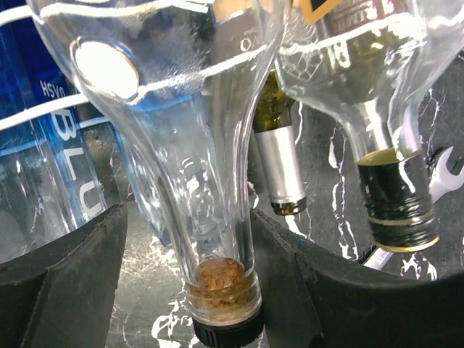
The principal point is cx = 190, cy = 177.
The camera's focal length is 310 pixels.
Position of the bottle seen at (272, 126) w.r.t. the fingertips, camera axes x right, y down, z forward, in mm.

[62, -55, 81]

